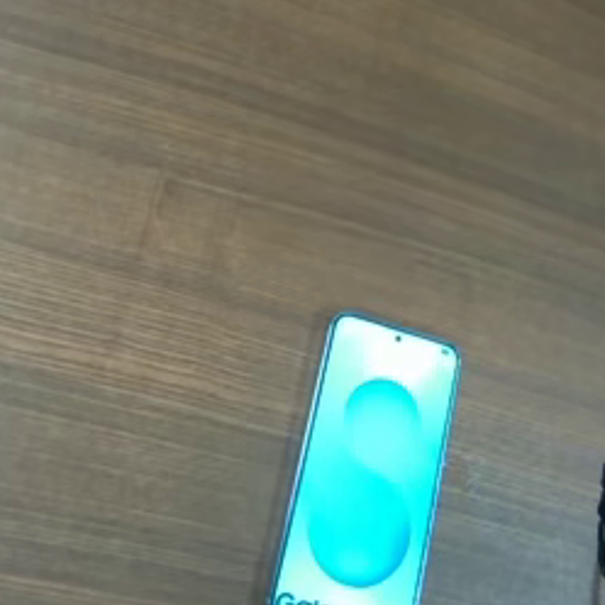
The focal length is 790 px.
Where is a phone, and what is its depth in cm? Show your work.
Location: (374, 447)
Edges: (299, 469), (435, 499)
Size in pixels = sqrt((435 - 299)**2 + (499 - 469)**2) = 139 px
True size ~ 6.9 cm
Distance from the camera = focal length * true size / size in pixels = 790 * 6.9 / 139 = 39.2 cm
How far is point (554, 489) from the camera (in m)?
0.407
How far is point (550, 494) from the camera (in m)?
0.405
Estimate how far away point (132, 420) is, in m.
0.354
